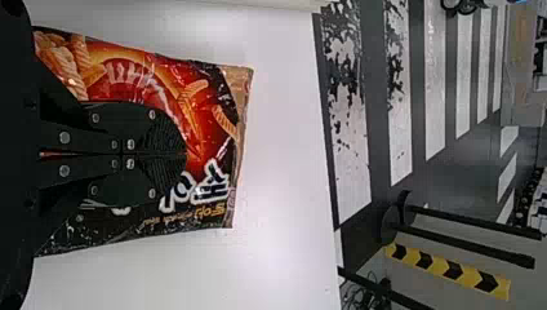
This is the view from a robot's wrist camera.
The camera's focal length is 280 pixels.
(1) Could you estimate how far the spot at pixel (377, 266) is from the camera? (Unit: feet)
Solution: Approximately 7.3 feet.
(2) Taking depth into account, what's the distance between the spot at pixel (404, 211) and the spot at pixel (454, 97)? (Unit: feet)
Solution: Approximately 5.4 feet.
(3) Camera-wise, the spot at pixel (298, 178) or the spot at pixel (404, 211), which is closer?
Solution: The spot at pixel (298, 178).
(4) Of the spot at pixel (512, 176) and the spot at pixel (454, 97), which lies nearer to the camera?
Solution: The spot at pixel (454, 97).
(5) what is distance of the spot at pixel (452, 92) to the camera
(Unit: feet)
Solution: Approximately 10.1 feet.
